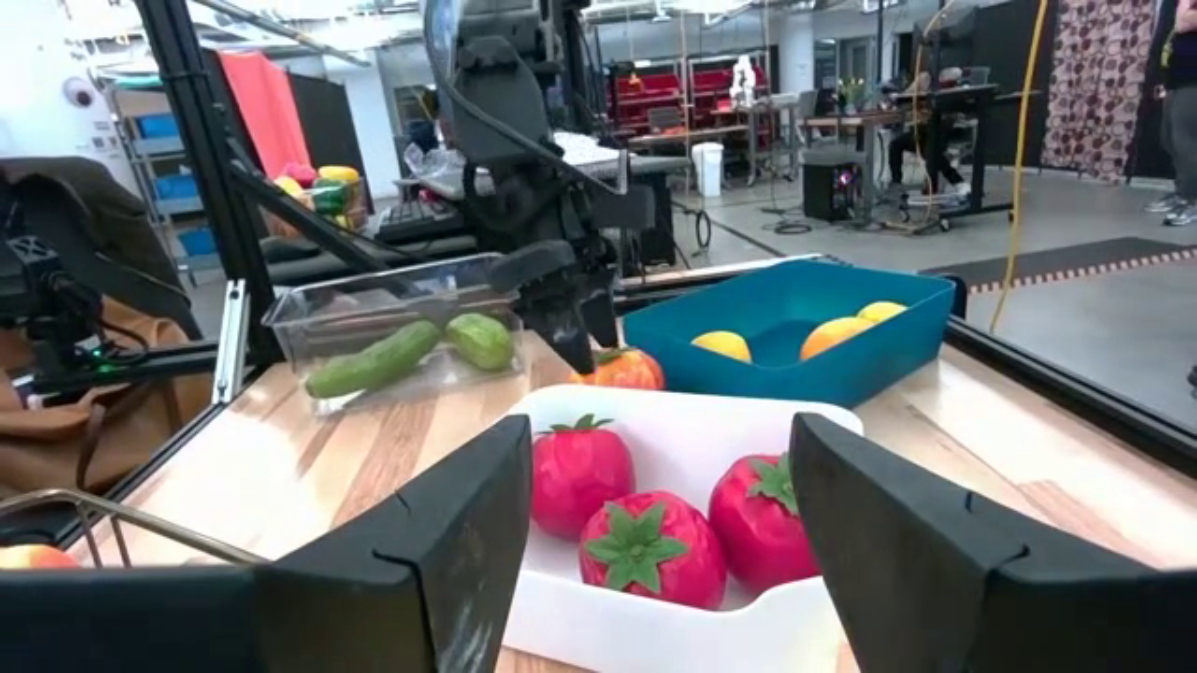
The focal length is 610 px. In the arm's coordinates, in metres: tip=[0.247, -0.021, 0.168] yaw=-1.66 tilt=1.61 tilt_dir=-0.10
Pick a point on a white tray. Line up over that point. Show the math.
White tray: pixel (591, 627)
Going straight down, the gripper lands: below the picture
Offset right in the picture ≈ -0.030 m
Offset up in the picture ≈ 0.107 m
Picture right, in the arm's axes = (cos(yaw), sin(yaw)) = (cos(-1.66), sin(-1.66)) = (-0.089, -0.996)
Picture up, in the arm's axes = (-sin(yaw), cos(yaw)) = (0.996, -0.089)
Move = offset right × picture right + offset up × picture up = -0.030 × (-0.089, -0.996) + 0.107 × (0.996, -0.089) = (0.109, 0.020) m
Goal = tip + move = (0.247, -0.021) + (0.109, 0.020) = (0.356, -0.001) m
Length of the move = √(0.109² + 0.020²) = 0.111 m
Lined up before the move (within 0.02 m)? 0.111 ≥ 0.02, so no
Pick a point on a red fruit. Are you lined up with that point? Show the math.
Red fruit: pixel (649, 554)
Going straight down, the gripper lands: below the picture
Offset right in the picture ≈ -0.002 m
Offset up in the picture ≈ 0.126 m
Picture right, in the arm's axes = (cos(yaw), sin(yaw)) = (cos(-1.66), sin(-1.66)) = (-0.089, -0.996)
Picture up, in the arm's axes = (-sin(yaw), cos(yaw)) = (0.996, -0.089)
Move = offset right × picture right + offset up × picture up = -0.002 × (-0.089, -0.996) + 0.126 × (0.996, -0.089) = (0.126, -0.009) m
Goal = tip + move = (0.247, -0.021) + (0.126, -0.009) = (0.373, -0.030) m
Length of the move = √(0.126² + (-0.009)²) = 0.126 m
Lined up (within 0.02 m)? 0.126 ≥ 0.02, so no
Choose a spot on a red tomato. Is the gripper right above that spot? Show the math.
Red tomato: pixel (758, 526)
Going straight down, the gripper lands: below the picture
Offset right in the picture ≈ 0.049 m
Offset up in the picture ≈ 0.141 m
Picture right, in the arm's axes = (cos(yaw), sin(yaw)) = (cos(-1.66), sin(-1.66)) = (-0.089, -0.996)
Picture up, in the arm's axes = (-sin(yaw), cos(yaw)) = (0.996, -0.089)
Move = offset right × picture right + offset up × picture up = 0.049 × (-0.089, -0.996) + 0.141 × (0.996, -0.089) = (0.136, -0.061) m
Goal = tip + move = (0.247, -0.021) + (0.136, -0.061) = (0.383, -0.082) m
Length of the move = √(0.136² + (-0.061)²) = 0.149 m
Lined up (within 0.02 m)? 0.149 ≥ 0.02, so no
